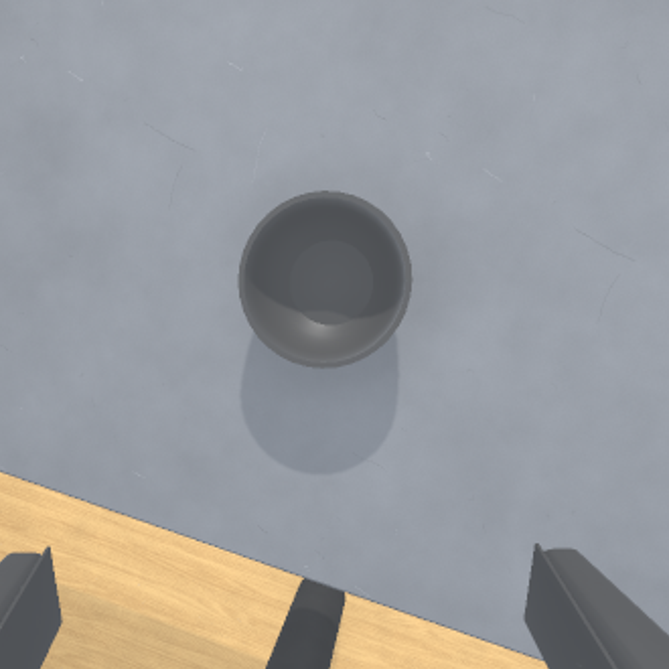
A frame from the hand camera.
(1) i need the depth for the bowl at (325, 278)
(in cm)
Solution: 35.5cm
(2) How far from the camera would you say the spot at (106, 315) is, in cm?
Solution: 37.6cm
(3) Depth comparison between the spot at (128, 659) and the spot at (477, 536): which is farther?
Solution: the spot at (128, 659)
(4) Less than 18cm from the camera: is that where the spot at (199, 444) is?
Solution: no
(5) Say the depth of the spot at (305, 35). (in cm)
Solution: 35.5cm
(6) how far is the spot at (106, 315) from the bowl at (325, 278) in real life
(in cm)
Solution: 13.3cm
